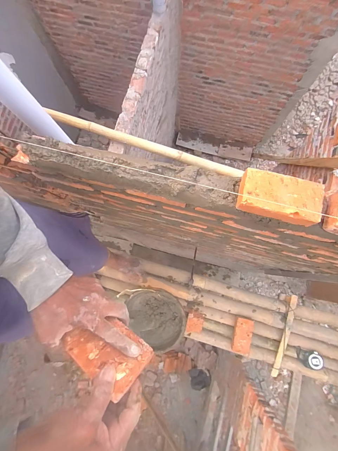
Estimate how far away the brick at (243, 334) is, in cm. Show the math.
Edges: (245, 318), (239, 354)
Actual span ~ 17.7 cm
Span in pixels = sqrt((245 - 239)**2 + (354 - 318)**2) = 36 px
Focal length ~ 230 px
Distance from the camera = focal length * actual span / span in pixels = 230 * 17.7 / 36 = 113.1 cm
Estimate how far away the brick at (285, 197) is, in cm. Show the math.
Edges: (239, 186), (322, 208)
Actual span ~ 17.2 cm
Span in pixels = sqrt((322 - 239)**2 + (208 - 186)**2) = 86 px
Distance from the camera = focal length * actual span / span in pixels = 230 * 17.2 / 86 = 46.0 cm
